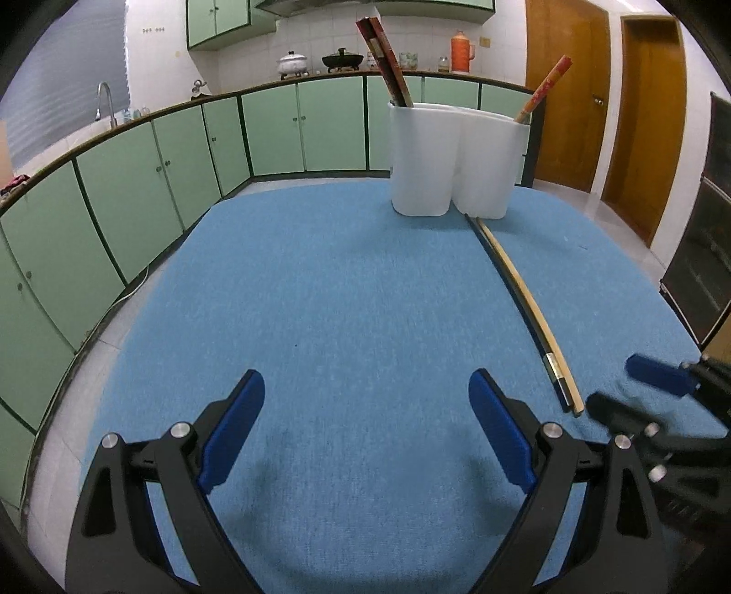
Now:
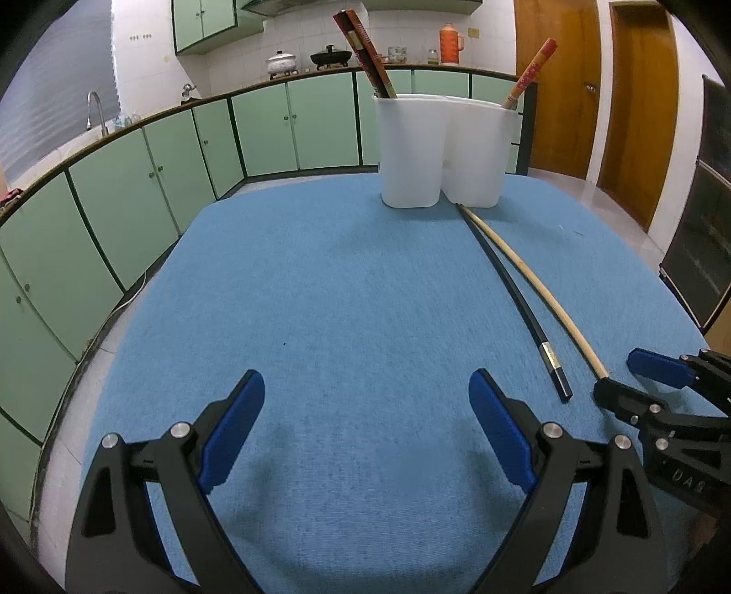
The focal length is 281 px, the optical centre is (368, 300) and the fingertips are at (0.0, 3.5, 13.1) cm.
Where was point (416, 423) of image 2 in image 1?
[423, 426]
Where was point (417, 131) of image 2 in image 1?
[430, 140]
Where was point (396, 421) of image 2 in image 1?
[404, 423]
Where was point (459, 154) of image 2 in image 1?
[469, 165]
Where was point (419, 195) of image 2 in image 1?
[429, 204]
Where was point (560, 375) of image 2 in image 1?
[562, 385]
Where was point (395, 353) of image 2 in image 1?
[403, 357]
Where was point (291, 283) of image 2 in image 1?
[300, 285]
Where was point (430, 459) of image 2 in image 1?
[436, 461]
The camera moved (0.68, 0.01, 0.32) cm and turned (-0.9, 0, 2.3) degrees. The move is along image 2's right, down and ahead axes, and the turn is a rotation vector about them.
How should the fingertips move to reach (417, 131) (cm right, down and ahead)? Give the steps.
Match in image 1: (430, 140)
Lens distortion: too large to triangulate
Estimated depth ≈ 22.3 cm
Right of the camera ≈ 4.5 cm
Down from the camera ≈ -15.6 cm
Offset = (right, down, depth) − fingertips = (4.5, -15.6, 22.3) − (0.0, 3.5, 13.1) = (4.5, -19.1, 9.2) cm
Between the fingers? no
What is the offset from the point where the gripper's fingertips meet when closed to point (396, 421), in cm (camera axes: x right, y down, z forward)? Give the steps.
Match in image 1: (404, 423)
Lens distortion: small
Without the rotation = (404, 423) rotated by (0.9, 0, -2.3) degrees = (409, 416)
Parallax in x = 409 − 396 = 13 px
Pixels from centre = 409 − 368 = 41 px
Depth = (focal length × move right − pixels from centre × move ahead) ÷ parallax = (281 × 0.68 − 41 × 0.32) ÷ 13 = (191.08 − 13.12) ÷ 13 = 177.96 ÷ 13 = 13.7 cm
Right of the camera ≈ 1.5 cm
Down from the camera ≈ 6.3 cm
Offset = (right, down, depth) − fingertips = (1.5, 6.3, 13.7) − (0.0, 3.5, 13.1) = (1.5, 2.8, 0.6) cm
Between the fingers? no
